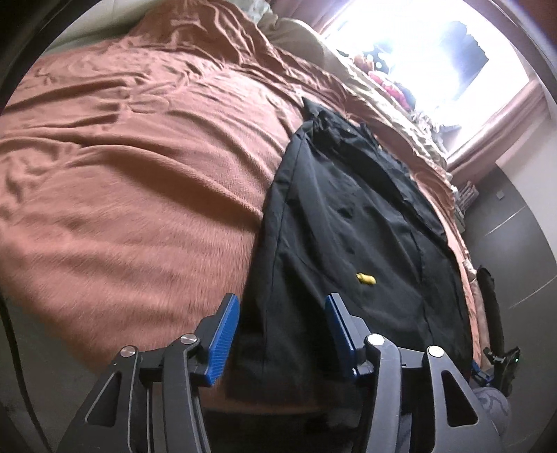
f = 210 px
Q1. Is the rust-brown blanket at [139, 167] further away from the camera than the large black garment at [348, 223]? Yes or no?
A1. no

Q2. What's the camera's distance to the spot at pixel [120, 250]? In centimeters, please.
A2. about 10.3 centimeters

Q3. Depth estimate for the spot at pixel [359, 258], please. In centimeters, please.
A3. about 21.1 centimeters

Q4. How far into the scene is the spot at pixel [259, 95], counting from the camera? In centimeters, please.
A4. about 36.4 centimeters

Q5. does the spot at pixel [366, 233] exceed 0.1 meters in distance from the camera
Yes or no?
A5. yes

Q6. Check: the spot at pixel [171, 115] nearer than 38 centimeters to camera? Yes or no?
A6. yes

